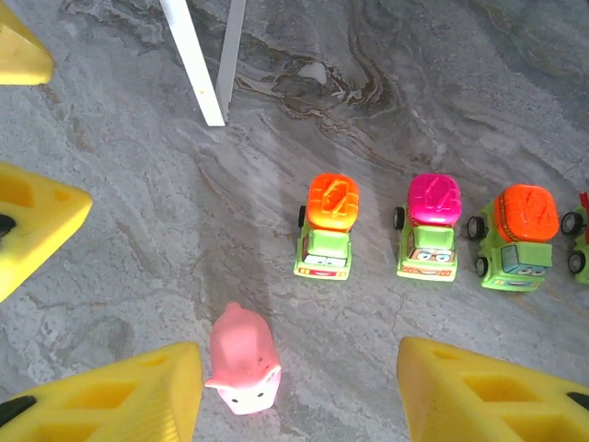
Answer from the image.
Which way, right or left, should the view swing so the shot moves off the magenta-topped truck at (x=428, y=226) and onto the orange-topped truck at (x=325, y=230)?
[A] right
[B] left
[B] left
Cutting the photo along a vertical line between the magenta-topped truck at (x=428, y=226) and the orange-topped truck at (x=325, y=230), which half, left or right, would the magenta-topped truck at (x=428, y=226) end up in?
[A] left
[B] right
[B] right
